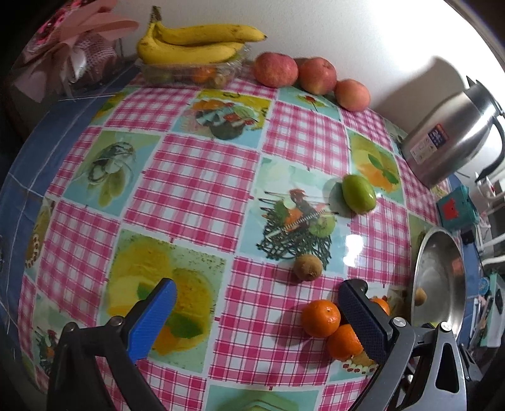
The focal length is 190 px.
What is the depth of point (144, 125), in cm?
20.9
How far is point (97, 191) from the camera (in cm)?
17.1
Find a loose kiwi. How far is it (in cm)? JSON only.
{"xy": [308, 267], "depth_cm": 16.4}
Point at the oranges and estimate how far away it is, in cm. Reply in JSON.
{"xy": [321, 318], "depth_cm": 14.3}
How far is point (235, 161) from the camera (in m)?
0.213
